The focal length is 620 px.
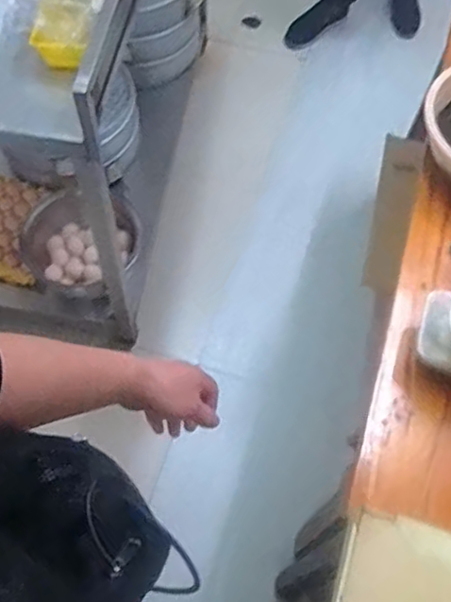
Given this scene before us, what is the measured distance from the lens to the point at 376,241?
5.291 feet

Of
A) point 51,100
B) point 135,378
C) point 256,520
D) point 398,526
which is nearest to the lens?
point 135,378

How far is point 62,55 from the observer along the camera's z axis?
1.002 metres

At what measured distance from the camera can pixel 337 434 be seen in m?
1.690

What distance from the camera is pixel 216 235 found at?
1924mm

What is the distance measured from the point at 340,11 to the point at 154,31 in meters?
0.807

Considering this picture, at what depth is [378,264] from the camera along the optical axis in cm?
166.0

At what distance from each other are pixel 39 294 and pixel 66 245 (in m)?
0.145

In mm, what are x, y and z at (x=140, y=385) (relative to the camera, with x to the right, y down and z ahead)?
(-85, 84, 606)

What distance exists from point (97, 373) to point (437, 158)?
0.723m

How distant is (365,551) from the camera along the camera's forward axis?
0.717m

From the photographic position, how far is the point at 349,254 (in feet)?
5.938

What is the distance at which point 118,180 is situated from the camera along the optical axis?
1.727 meters

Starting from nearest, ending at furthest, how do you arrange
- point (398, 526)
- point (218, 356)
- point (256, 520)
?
point (398, 526), point (256, 520), point (218, 356)

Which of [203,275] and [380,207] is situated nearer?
[380,207]

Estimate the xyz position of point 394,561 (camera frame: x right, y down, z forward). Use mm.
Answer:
(197, 305, 717)

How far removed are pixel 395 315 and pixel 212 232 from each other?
3.478ft

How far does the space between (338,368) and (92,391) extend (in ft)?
4.140

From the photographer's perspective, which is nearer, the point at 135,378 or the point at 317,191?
the point at 135,378

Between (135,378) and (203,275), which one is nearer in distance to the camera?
(135,378)

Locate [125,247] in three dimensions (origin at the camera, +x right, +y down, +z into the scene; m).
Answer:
(-0.254, -0.133, 1.574)

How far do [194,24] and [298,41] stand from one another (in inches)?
21.02

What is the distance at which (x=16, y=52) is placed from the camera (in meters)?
1.031
